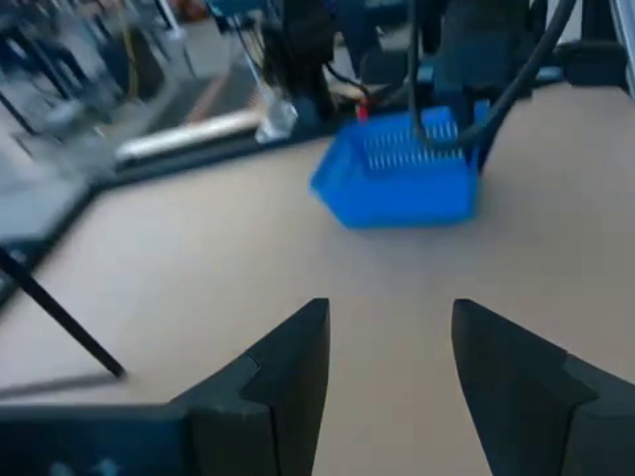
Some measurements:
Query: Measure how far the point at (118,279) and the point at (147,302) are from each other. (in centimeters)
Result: 7.2 cm.
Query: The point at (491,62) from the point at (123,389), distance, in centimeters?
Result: 37.0 cm.
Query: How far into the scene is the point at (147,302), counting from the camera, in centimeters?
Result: 43.7 cm.
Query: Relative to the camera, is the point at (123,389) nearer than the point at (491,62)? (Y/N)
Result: N.
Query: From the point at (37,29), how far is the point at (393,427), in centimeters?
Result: 447.6 cm.
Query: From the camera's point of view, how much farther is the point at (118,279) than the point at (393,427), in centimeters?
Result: 22.7 cm.
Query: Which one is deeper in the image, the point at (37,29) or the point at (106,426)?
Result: The point at (37,29).
